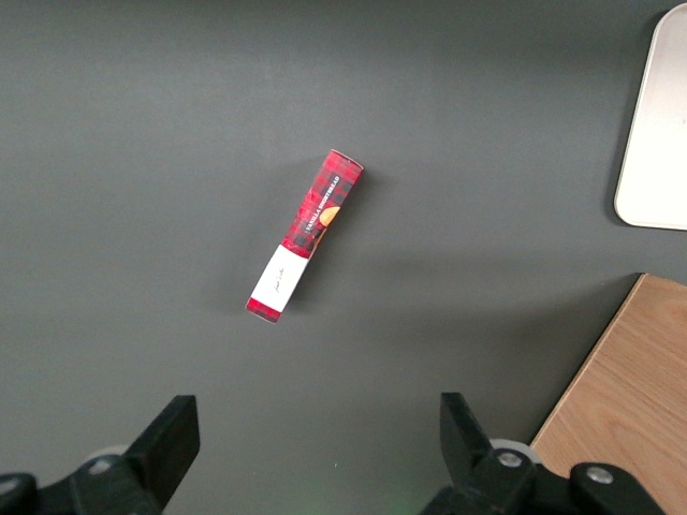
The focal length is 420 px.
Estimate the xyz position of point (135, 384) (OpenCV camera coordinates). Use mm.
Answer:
(-308, 178, 605)

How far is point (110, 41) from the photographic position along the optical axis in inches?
19.30

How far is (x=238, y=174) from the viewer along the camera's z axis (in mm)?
531

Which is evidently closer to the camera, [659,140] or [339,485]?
[659,140]

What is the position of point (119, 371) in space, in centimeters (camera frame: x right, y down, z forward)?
(-32.8, 15.7, 59.9)

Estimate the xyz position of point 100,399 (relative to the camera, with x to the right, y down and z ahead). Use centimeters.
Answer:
(-36.3, 20.1, 61.0)

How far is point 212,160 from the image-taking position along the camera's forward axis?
0.526 m

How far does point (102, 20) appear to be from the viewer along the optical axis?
0.484 metres

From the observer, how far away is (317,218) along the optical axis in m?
0.468

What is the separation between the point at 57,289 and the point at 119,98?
0.272 m

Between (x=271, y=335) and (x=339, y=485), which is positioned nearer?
(x=271, y=335)

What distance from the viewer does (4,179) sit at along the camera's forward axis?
459mm

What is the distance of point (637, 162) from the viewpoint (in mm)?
531

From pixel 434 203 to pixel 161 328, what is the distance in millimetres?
413

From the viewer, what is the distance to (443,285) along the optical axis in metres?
0.572

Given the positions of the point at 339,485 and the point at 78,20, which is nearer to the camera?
the point at 78,20

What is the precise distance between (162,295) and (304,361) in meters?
0.216

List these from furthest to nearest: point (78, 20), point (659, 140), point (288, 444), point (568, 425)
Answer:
point (288, 444) > point (568, 425) > point (659, 140) > point (78, 20)

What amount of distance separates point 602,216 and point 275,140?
44.2cm

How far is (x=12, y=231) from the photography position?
21.51 inches

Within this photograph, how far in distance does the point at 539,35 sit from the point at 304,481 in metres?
0.699

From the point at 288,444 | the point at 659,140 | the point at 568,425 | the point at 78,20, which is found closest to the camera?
the point at 78,20

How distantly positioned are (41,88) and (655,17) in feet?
2.427
